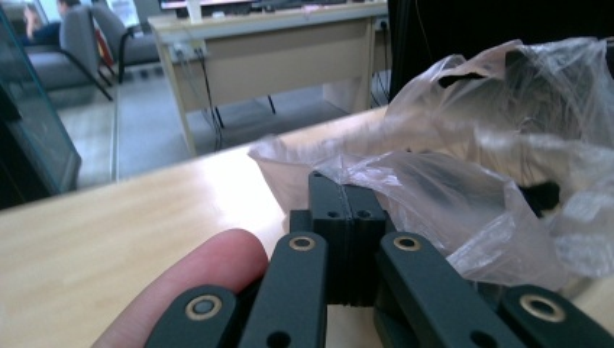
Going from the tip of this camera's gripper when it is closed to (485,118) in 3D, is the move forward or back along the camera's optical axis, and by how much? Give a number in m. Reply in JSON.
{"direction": "forward", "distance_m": 0.072}

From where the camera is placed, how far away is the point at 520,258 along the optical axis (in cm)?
10.9

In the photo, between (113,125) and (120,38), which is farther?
(120,38)

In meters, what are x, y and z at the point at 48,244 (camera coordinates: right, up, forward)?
(-0.327, -0.088, 0.393)

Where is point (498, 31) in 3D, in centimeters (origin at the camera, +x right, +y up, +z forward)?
(68.4, 51.0, 111.1)

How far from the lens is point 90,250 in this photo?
0.382 meters

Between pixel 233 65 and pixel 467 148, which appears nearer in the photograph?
pixel 467 148

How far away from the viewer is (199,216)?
42.5 centimetres

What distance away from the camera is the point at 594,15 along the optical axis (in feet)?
2.790

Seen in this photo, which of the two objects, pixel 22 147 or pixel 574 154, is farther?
pixel 22 147

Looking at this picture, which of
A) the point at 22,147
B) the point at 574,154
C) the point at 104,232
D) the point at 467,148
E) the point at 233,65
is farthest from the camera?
the point at 233,65

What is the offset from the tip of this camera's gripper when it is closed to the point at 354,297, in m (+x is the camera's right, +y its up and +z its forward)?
(0.003, -0.026, -0.029)

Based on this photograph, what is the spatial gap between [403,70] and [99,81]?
264.7 centimetres

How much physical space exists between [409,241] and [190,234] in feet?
1.216

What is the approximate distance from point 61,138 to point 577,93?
1.933 meters

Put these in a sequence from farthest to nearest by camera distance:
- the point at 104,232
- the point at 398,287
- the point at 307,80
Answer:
the point at 307,80 > the point at 104,232 > the point at 398,287

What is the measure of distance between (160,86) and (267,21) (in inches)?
76.99

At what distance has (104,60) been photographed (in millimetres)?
3251

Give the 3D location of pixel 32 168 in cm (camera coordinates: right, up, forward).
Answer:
(-100.6, 1.9, 114.3)

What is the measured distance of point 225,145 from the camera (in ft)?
6.432

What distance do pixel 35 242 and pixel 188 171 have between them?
0.216 metres

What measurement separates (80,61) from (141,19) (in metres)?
0.843

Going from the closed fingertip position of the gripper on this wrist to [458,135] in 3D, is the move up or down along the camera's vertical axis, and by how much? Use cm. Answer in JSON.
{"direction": "up", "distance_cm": 3.1}

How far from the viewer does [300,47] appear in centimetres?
169.7

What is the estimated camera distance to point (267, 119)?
7.464 ft

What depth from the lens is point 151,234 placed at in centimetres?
40.1

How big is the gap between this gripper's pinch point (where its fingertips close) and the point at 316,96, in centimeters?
259.4
